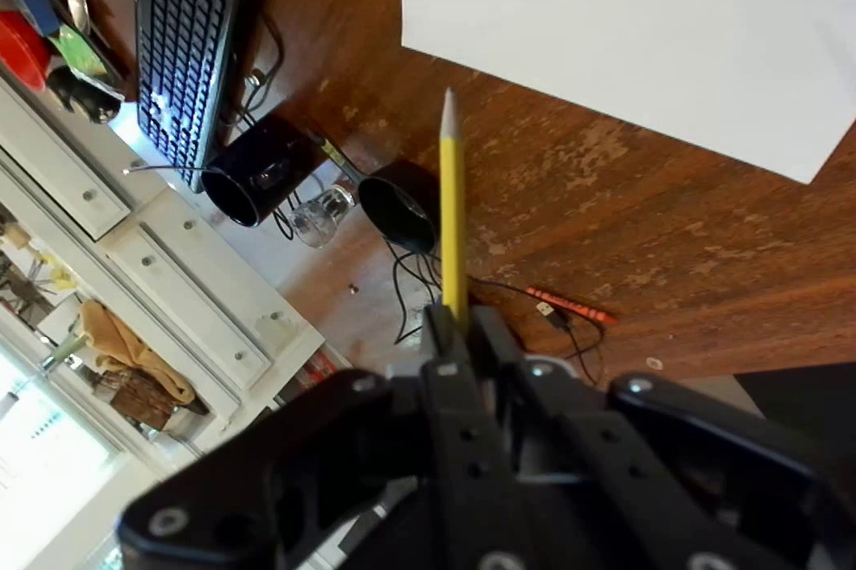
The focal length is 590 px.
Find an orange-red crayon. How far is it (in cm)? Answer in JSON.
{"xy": [584, 310], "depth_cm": 52.1}
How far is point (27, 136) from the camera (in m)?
1.753
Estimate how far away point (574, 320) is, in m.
0.542
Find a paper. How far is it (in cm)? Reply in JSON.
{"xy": [724, 67], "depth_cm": 31.4}
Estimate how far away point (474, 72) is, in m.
0.420
